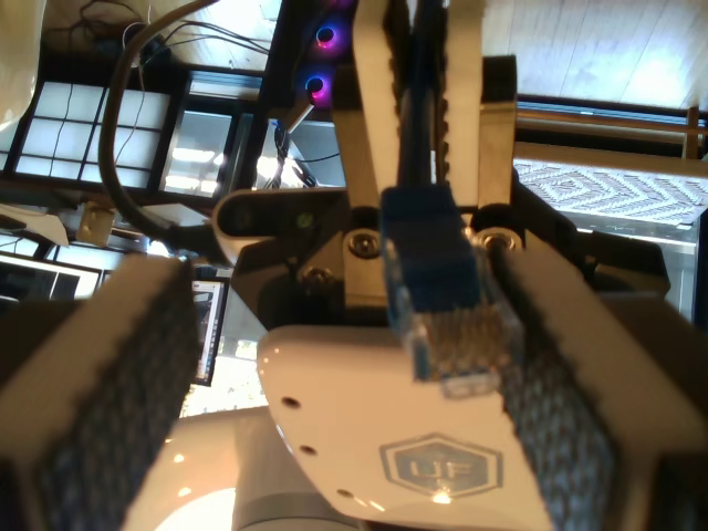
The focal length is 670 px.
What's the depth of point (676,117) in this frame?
roughly 216 cm
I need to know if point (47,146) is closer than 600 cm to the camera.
yes
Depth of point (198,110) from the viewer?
roughly 259 cm
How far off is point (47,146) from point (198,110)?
roughly 57 cm
